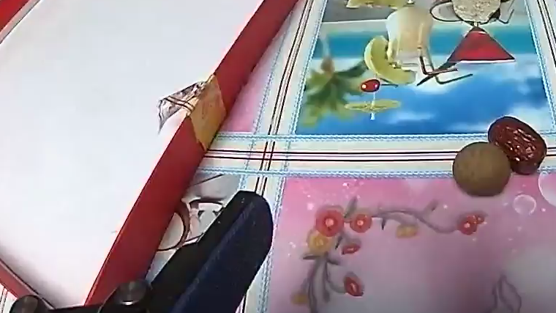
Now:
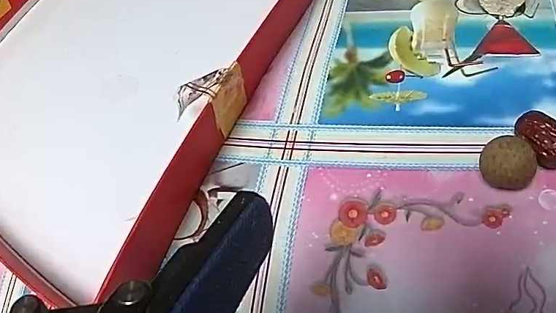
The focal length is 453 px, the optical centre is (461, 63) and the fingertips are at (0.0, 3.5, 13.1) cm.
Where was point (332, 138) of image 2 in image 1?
[309, 148]
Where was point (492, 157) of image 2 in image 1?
[465, 164]
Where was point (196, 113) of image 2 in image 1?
[175, 126]
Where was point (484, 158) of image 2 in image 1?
[458, 165]
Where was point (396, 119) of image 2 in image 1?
[371, 128]
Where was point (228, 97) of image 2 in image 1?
[206, 110]
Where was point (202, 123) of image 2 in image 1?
[181, 136]
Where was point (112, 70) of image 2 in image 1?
[94, 84]
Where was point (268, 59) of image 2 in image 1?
[246, 72]
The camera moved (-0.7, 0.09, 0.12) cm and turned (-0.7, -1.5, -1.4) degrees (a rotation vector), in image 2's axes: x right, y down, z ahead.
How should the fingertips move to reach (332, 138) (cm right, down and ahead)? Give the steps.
In image 1: (309, 148)
Lens distortion: too large to triangulate
Estimated depth ≈ 19.1 cm
Right of the camera ≈ -5.7 cm
Down from the camera ≈ 3.3 cm
Offset = (right, down, depth) − fingertips = (-5.7, 3.3, 19.1) − (0.0, 3.5, 13.1) = (-5.7, -0.2, 6.0) cm
Between the fingers? no
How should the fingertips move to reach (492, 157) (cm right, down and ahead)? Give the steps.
In image 1: (465, 164)
Lens distortion: small
Without the rotation = (465, 164) rotated by (0.7, 1.5, 1.4) degrees = (474, 158)
Disparity in x = 474 − 492 = -18 px
Pixels from centre = 474 − 461 = 13 px
Depth = (focal length × move right − pixels from centre × move ahead) ÷ disparity = (453 × (-0.7) − 13 × 0.12) ÷ (-18) = (-317.1 − 1.56) ÷ (-18) = -318.66 ÷ (-18) = 17.7 cm
Right of the camera = (x − centre x) × depth ÷ focal length = (492 − 461) × 17.7 ÷ 453 = 1.2 cm
Down from the camera = (y − centre y) × depth ÷ focal length = (157 − 63) × 17.7 ÷ 453 = 3.7 cm
Offset = (right, down, depth) − fingertips = (1.2, 3.7, 17.7) − (0.0, 3.5, 13.1) = (1.2, 0.2, 4.6) cm
Between the fingers? no
